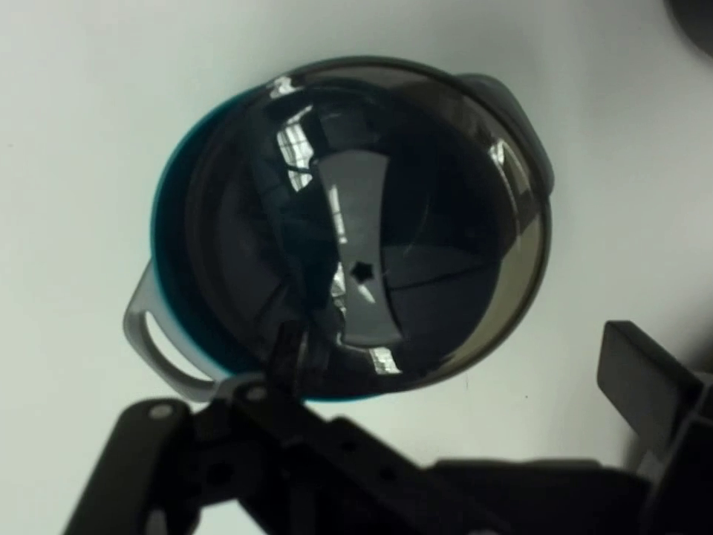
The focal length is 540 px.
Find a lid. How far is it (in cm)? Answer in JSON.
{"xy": [365, 209], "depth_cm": 15.3}
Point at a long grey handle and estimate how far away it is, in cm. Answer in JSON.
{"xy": [197, 388], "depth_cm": 19.7}
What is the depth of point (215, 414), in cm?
11.6
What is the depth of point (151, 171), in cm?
24.7
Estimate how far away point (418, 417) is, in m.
0.301
